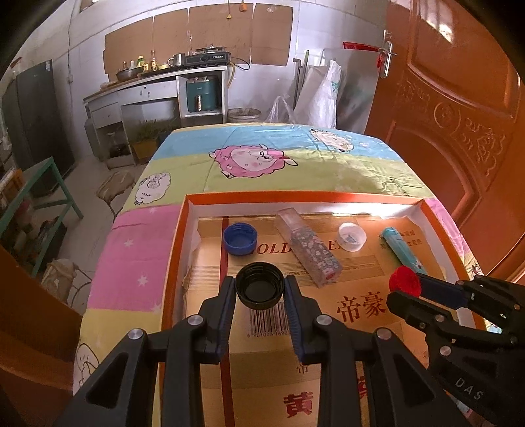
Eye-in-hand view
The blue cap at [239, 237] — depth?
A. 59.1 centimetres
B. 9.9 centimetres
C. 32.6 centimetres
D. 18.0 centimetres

D

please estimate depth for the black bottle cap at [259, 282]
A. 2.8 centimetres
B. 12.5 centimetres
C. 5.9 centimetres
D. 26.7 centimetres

B

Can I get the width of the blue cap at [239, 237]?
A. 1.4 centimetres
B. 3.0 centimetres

B

